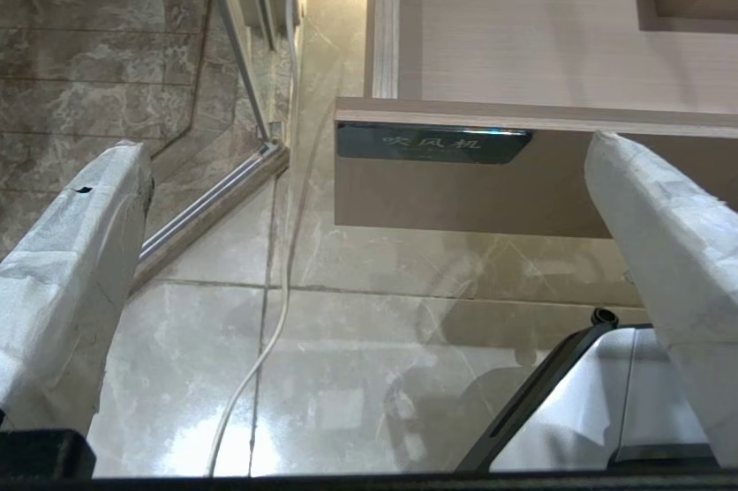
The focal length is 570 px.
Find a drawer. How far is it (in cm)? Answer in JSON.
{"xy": [528, 53], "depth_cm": 46.4}
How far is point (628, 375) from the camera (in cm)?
39.2
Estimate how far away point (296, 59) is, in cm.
70.1
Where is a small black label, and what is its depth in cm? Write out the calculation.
Location: (391, 141)
Edges: (337, 139), (523, 147)
Size in pixels = √((523 - 337)² + (147 - 139)²) = 186 px
Real size ≈ 9.3 cm
Distance = focal length · real size / size in pixels = 570 · 9.3 / 186 = 28.5 cm
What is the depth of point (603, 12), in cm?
47.5
